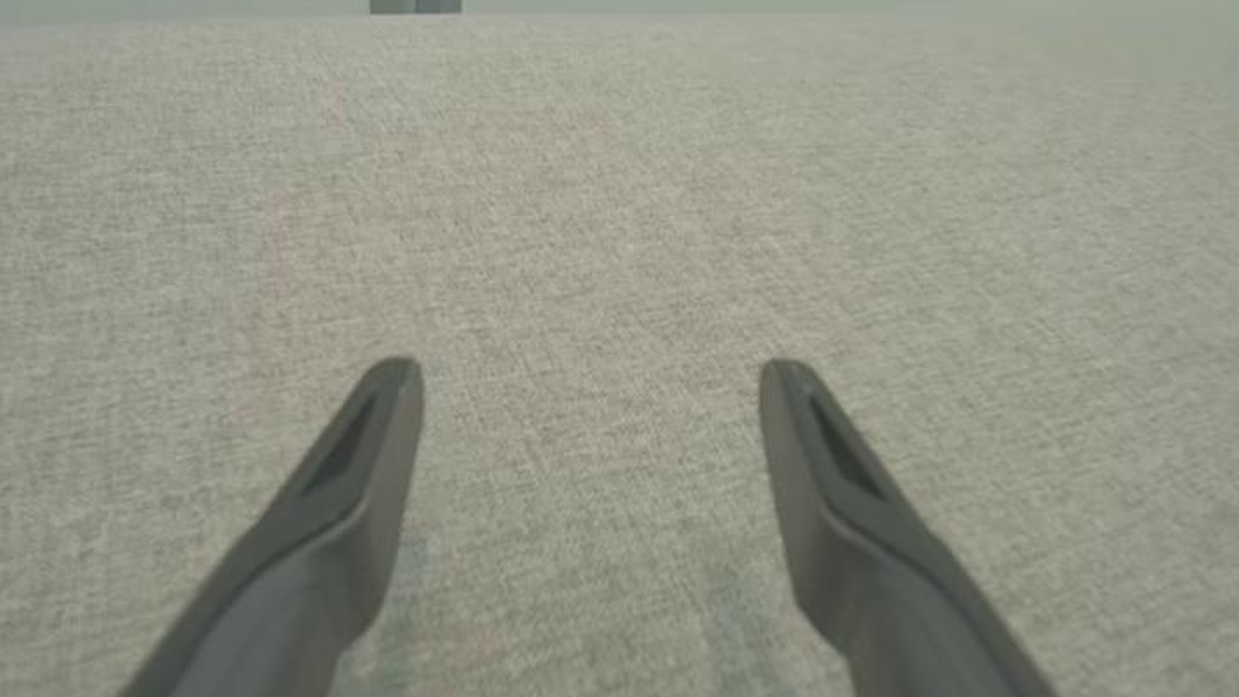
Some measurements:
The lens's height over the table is 10 cm.
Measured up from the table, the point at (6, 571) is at 0 cm.
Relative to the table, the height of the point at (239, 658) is 4 cm.
